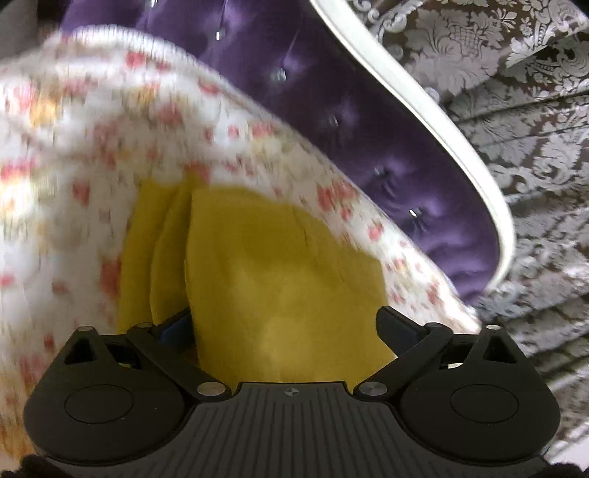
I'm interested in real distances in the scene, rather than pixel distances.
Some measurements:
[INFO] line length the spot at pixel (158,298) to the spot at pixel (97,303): 3.6 centimeters
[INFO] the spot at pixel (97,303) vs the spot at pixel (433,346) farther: The spot at pixel (97,303)
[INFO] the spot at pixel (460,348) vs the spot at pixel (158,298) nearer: The spot at pixel (460,348)
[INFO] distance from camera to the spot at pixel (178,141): 19.6 centimeters
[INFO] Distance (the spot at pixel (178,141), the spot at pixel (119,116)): 5.5 centimeters
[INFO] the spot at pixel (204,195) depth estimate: 16.7 centimeters
